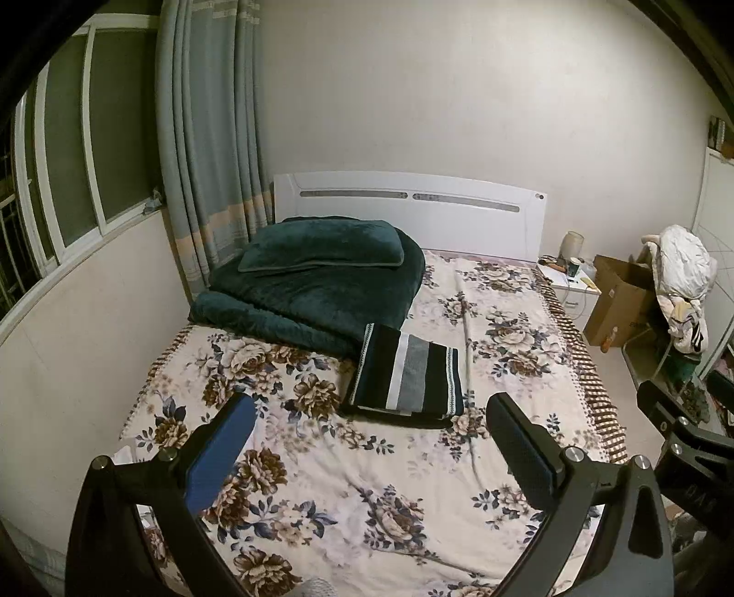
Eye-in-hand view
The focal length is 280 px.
which one is more distant the pillow seen at 325,243 or the surface at 201,395 The pillow seen at 325,243
depth from camera for the surface at 445,358 About 78.6 cm
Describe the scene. This is a bedroom seen from above the foot of a bed, with dark gripper parts in the foreground. Folded bedding and a folded cloth lie on the bed, with a window and curtain to the left. On the right are a small bedside cabinet, a cardboard box and a pile of clothes.
How far is the floral bedsheet seen at 376,496 from where the picture was taken? About 55.1 cm
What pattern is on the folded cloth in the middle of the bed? Black, grey and white stripes
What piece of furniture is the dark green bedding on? Bed
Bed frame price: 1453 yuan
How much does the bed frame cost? The bed frame costs 1453 yuan.
